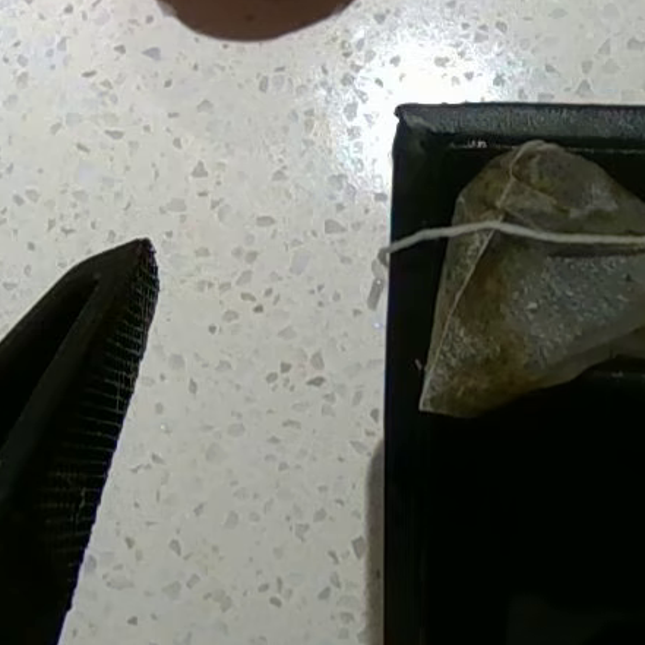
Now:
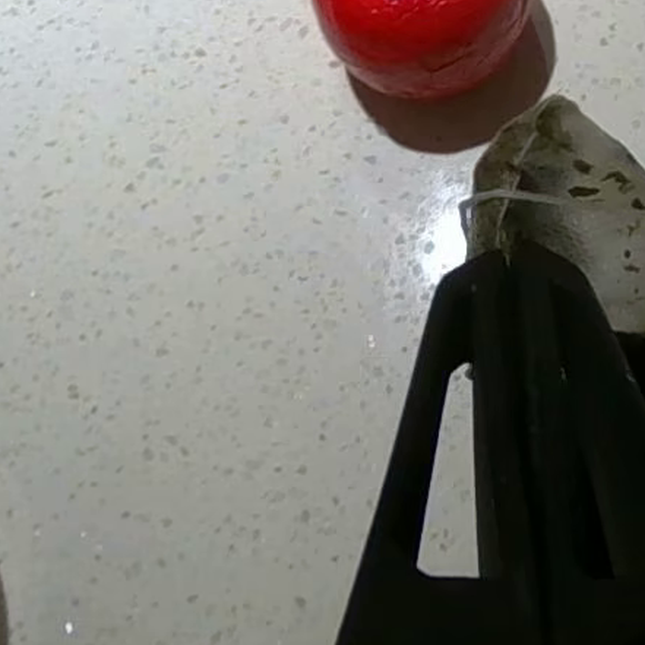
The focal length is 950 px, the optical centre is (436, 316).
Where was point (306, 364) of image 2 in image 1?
hidden
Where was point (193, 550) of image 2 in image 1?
out of view
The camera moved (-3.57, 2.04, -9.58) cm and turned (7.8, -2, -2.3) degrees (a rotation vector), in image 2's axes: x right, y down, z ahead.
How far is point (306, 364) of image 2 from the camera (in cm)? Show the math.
Same point in image 1: hidden, so can't triangulate
Depth ≈ 32.5 cm
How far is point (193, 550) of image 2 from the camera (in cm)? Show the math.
Same point in image 1: out of view, so can't triangulate
Depth ≈ 32.8 cm
